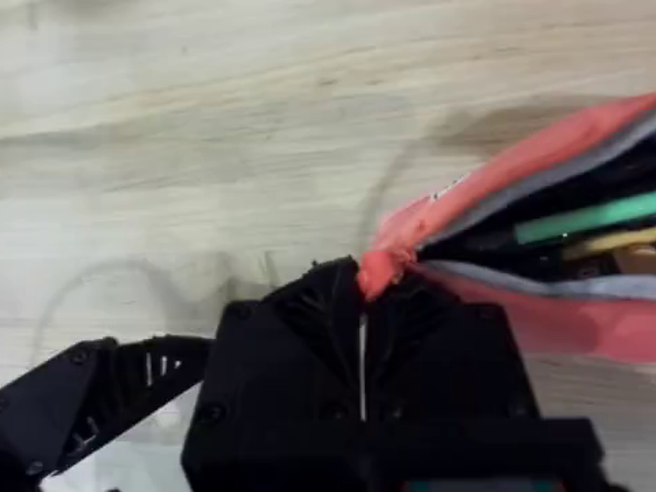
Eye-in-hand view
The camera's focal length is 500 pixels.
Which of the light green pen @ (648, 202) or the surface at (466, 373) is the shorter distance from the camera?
The surface at (466, 373) is the nearer one.
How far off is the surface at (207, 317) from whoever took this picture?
Approximately 13.6 inches.
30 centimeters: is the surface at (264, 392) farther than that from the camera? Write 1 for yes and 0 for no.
0
